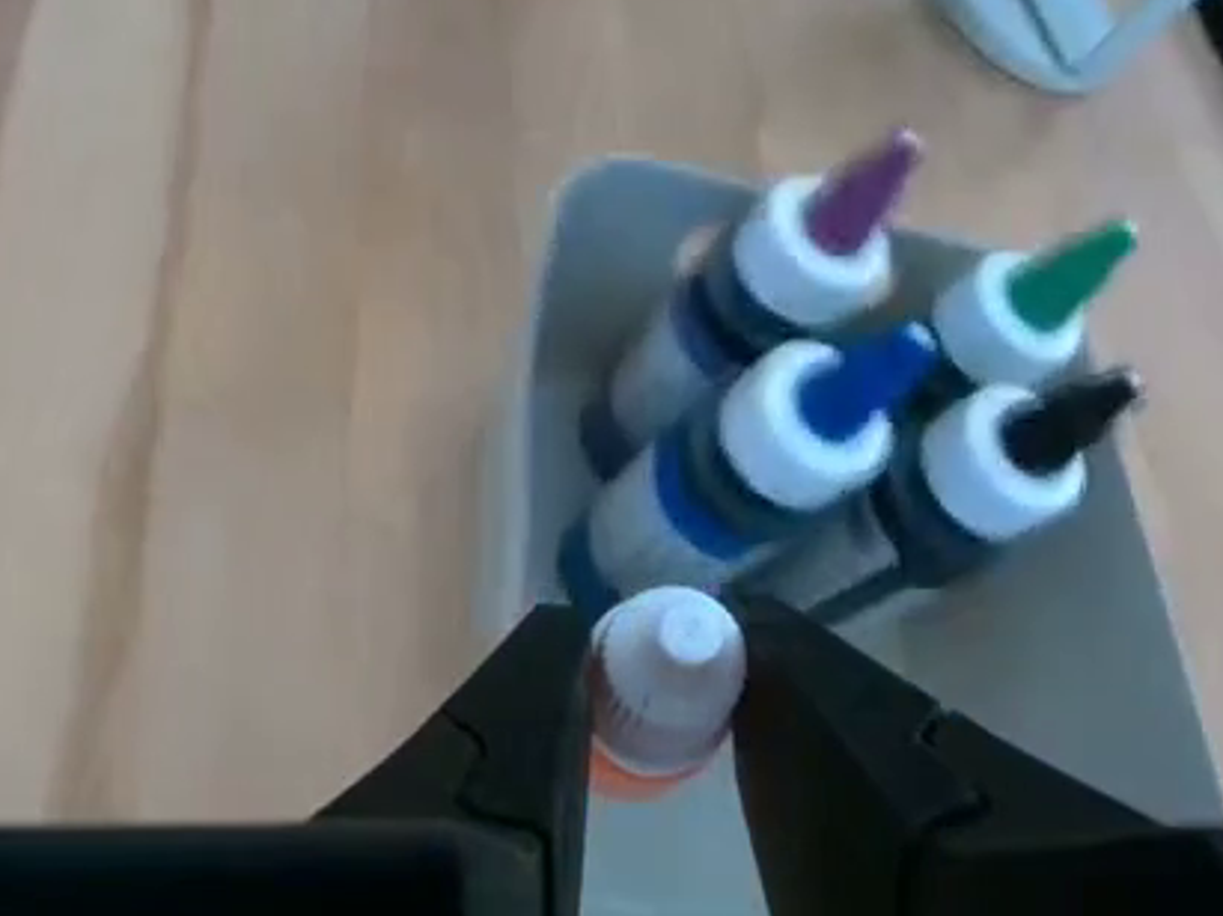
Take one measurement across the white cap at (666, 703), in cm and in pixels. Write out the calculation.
Physical span ≈ 2.0 cm
Endpoints: (666, 587), (666, 783)
Span in the image = 783 - 587 = 196 px
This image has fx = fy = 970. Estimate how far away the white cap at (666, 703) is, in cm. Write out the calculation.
Depth = focal length · physical span / span in the image = 970 · 2.0 / 196 = 9.9 cm
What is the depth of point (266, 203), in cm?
27.5
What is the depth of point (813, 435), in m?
0.170
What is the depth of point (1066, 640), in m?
0.226
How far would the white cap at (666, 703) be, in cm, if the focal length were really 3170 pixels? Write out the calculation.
Depth = focal length · physical span / span in the image = 3170 · 2.0 / 196 = 32.3 cm
